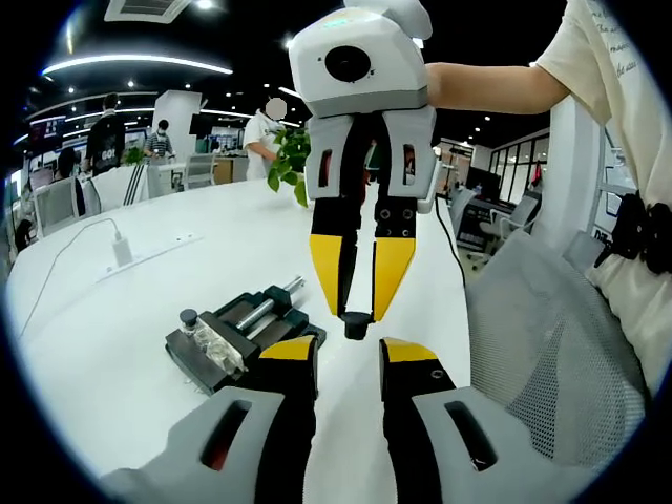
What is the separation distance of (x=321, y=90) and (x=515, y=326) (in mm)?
332

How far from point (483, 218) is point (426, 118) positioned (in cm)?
333.8

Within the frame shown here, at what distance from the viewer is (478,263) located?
2.50 metres

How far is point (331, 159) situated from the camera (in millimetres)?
132

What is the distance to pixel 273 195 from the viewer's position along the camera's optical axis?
94.2 centimetres

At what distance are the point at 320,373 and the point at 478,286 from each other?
12.72 inches

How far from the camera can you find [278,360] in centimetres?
8.0

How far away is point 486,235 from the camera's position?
9.140 feet

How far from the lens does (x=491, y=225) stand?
251.5 cm

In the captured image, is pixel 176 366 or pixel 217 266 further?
pixel 217 266

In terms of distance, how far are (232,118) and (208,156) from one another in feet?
10.05

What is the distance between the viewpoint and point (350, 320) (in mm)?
116

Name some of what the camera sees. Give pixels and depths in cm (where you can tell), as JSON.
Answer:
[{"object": "grey mesh chair", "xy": [546, 327]}, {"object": "stopper", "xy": [356, 324], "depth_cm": 11.4}]

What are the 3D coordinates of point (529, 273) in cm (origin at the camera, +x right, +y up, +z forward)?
(28.1, -4.3, 24.7)

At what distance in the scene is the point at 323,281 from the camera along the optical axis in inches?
4.93

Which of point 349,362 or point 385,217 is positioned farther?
point 349,362

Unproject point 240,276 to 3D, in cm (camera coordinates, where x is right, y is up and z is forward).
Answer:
(-17.2, -5.3, 34.2)

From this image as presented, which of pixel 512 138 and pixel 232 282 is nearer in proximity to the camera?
pixel 232 282
